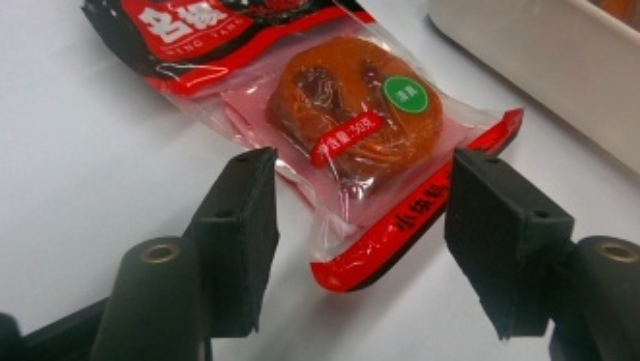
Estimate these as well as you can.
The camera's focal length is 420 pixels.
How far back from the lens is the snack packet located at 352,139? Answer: I'd say 5.2 inches.
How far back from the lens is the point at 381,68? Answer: I'd say 6.0 inches.
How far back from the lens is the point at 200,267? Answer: I'd say 3.0 inches.
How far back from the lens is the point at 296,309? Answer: I'd say 4.6 inches.
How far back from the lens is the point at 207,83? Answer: I'd say 5.7 inches.
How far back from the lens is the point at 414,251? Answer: I'd say 5.4 inches.
